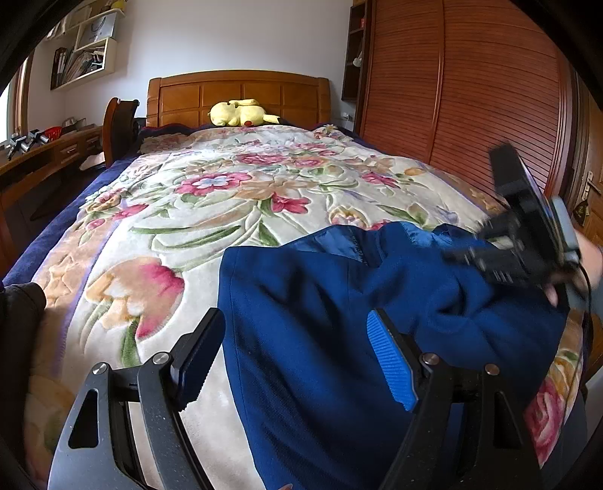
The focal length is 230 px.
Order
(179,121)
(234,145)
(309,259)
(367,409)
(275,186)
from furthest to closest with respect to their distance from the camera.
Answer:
(179,121) > (234,145) > (275,186) > (309,259) > (367,409)

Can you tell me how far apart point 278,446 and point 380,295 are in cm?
16.4

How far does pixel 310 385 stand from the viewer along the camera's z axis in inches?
5.58

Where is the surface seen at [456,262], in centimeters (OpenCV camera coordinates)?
(15.2, 0.8, 18.2)

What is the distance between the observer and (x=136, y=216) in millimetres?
387

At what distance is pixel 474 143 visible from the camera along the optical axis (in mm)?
687

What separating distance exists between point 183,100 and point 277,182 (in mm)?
1288

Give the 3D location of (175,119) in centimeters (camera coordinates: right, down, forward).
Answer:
(-81.6, -92.1, 123.8)

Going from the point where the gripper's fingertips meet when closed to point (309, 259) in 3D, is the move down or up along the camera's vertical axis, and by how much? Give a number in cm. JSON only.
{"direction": "up", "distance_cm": 2.9}

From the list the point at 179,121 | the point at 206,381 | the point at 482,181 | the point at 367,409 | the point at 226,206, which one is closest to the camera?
the point at 367,409

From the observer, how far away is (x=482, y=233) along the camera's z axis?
18.1 centimetres

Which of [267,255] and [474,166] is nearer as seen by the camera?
[267,255]

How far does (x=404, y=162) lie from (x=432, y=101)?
19.88 inches

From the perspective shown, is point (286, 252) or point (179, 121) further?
point (179, 121)

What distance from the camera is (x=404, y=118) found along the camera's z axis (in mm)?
1048

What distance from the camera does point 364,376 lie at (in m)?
0.151

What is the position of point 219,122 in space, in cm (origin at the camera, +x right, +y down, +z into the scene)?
(-47.3, -81.9, 122.2)

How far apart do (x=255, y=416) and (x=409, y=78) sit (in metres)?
1.490

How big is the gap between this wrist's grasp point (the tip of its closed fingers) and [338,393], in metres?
0.067

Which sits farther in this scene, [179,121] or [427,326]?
[179,121]

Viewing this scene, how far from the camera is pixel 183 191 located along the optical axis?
0.499 meters

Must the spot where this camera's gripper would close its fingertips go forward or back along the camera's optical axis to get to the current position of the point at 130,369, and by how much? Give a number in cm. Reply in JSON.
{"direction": "back", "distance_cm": 6.6}

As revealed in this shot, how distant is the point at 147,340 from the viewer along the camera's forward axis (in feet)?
0.597

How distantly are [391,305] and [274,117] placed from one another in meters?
1.459

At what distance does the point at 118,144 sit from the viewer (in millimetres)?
778

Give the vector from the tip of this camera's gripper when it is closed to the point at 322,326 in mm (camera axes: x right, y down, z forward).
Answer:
(23, 26, 58)

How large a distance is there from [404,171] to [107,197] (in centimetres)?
93.9
